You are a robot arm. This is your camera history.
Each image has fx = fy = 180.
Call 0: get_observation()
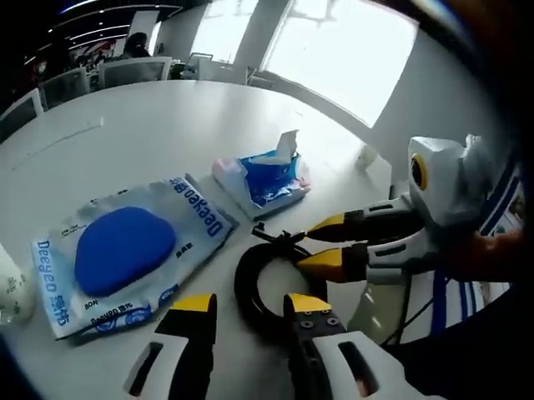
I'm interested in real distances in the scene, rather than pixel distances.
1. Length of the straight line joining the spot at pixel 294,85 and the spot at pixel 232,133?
224.4 centimeters.
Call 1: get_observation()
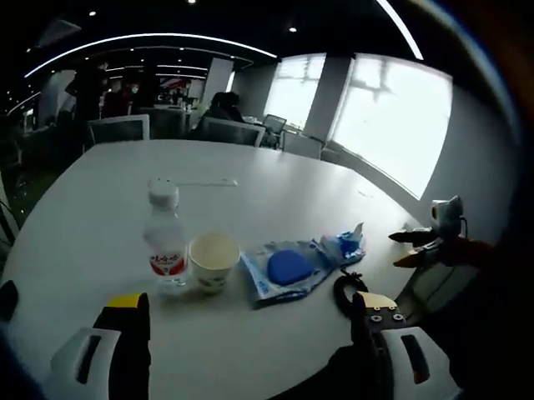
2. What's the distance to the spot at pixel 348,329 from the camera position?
24.8 centimeters.
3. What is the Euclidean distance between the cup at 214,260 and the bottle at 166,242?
8.1 centimeters.
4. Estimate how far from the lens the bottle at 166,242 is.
18.0 centimeters.
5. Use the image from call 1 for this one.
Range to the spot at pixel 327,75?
240.6 centimeters.
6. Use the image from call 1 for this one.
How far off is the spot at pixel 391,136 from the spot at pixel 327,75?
174.5 centimeters.
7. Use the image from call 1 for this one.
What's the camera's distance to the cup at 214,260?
24.0 centimeters.
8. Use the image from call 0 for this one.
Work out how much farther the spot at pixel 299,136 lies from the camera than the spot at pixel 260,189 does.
24.1 centimeters.
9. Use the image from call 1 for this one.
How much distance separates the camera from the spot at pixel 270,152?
104.1 centimeters.
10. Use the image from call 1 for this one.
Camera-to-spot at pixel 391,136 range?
176.3 centimeters.
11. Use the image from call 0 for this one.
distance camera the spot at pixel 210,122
36.5 centimeters.
